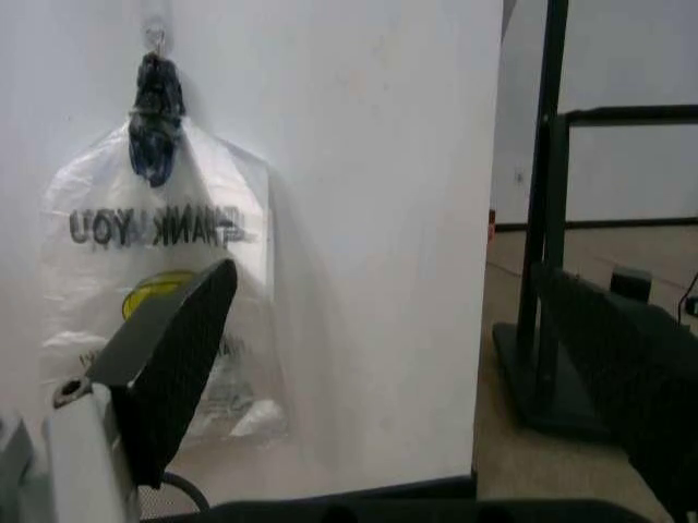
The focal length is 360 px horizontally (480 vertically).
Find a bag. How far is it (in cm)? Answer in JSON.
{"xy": [134, 223], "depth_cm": 48.3}
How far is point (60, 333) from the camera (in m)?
0.476
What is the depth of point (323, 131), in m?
0.538
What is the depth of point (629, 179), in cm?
267.2
